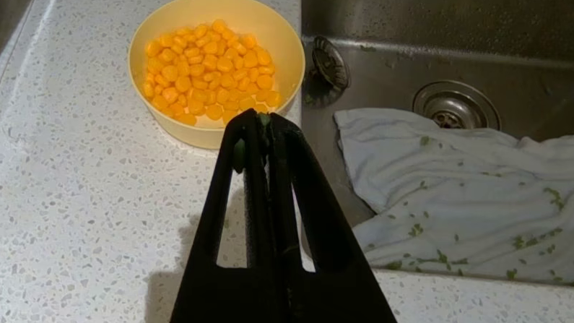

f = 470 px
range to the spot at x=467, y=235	554 mm.
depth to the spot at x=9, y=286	291 mm.
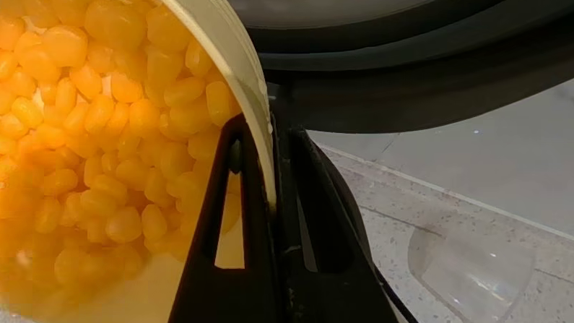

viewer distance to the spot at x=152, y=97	141 mm.
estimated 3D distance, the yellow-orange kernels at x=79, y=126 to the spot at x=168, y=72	39 mm.
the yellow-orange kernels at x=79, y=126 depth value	148 mm.
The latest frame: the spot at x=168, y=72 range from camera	136 mm.
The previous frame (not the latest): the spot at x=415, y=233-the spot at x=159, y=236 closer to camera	The spot at x=159, y=236.
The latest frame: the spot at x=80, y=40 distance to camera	134 mm.
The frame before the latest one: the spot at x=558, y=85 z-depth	702 mm.
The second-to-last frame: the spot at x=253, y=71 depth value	338 mm.
